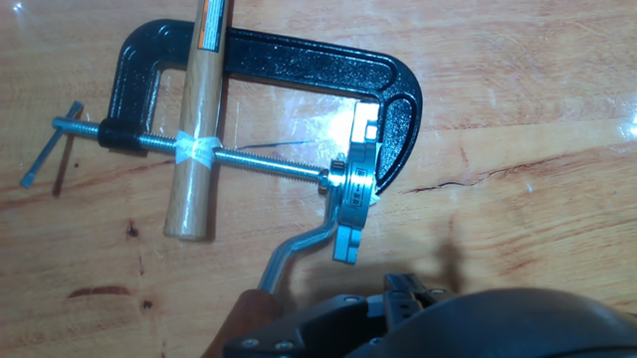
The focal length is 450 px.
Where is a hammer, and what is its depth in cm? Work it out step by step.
Position in the image: (186, 217)
Opposite edges: (180, 116), (217, 121)
Apparent span = √((217 − 180)² + (121 − 116)²) = 37 px
Physical span ≈ 3.2 cm
Depth = focal length × physical span / apparent span = 450 × 3.2 / 37 = 38.9 cm
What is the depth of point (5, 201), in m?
0.450
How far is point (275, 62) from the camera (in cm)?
43.6
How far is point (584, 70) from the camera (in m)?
0.440
